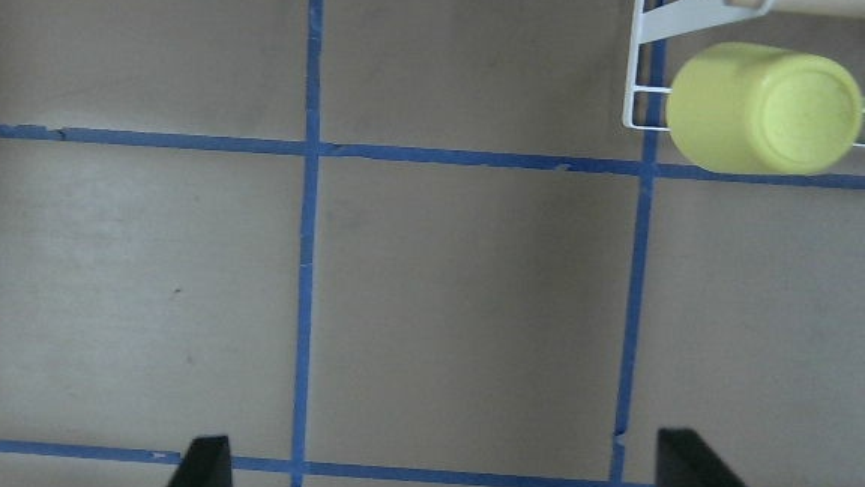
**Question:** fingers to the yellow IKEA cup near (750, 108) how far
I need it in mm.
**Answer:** approximately 260mm

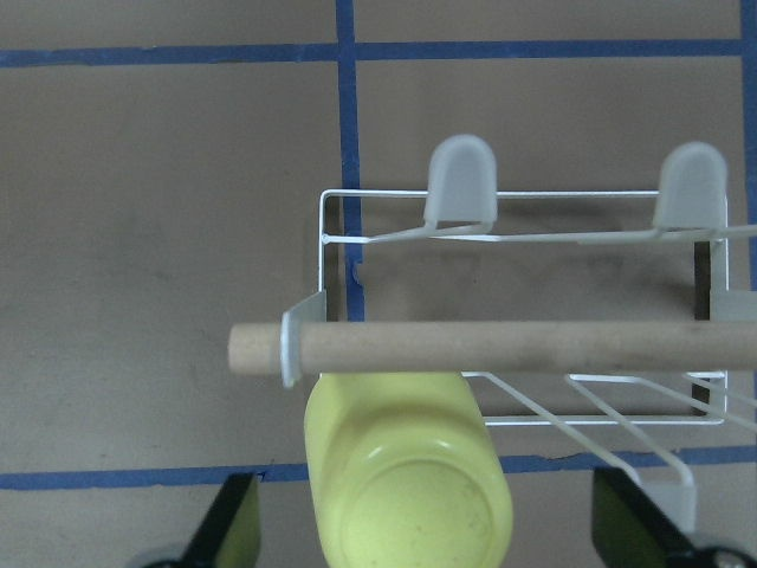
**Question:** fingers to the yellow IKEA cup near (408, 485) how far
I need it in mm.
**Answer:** approximately 6mm

